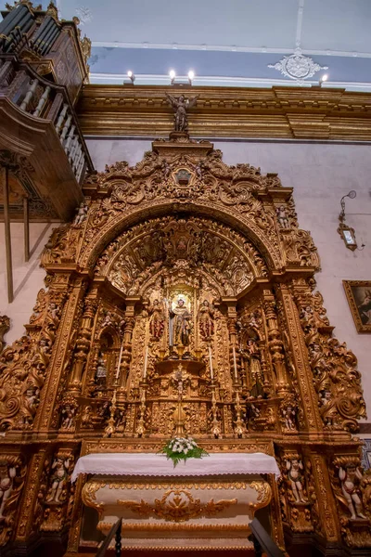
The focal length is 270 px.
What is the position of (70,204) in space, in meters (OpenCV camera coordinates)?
(-2.63, -1.68, 6.23)

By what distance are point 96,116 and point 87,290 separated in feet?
18.6

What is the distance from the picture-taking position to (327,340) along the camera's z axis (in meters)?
5.04

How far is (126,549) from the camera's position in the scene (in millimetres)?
3652

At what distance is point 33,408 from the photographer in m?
4.30

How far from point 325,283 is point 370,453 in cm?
298

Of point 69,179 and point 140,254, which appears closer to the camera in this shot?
point 69,179

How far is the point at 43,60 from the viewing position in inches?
238

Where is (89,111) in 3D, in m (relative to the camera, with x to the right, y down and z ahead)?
(-2.93, -5.09, 8.35)

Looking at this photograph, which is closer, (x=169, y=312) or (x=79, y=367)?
(x=79, y=367)

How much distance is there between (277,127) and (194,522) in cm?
940

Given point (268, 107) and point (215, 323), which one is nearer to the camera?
point (215, 323)

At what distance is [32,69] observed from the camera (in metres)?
5.18

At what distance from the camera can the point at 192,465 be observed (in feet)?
12.5

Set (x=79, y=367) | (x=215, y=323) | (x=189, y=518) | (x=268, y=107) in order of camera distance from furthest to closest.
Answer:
(x=268, y=107)
(x=215, y=323)
(x=79, y=367)
(x=189, y=518)

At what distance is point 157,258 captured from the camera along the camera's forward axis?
7367mm

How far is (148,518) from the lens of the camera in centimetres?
377

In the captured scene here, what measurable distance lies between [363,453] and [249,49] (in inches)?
568

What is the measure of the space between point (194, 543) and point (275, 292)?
429 cm

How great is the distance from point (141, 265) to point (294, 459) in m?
5.13

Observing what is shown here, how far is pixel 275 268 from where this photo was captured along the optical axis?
5.75 m

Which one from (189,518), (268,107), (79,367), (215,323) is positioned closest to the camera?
(189,518)

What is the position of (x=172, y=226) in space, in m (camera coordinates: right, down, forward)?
(-0.34, -1.32, 6.89)
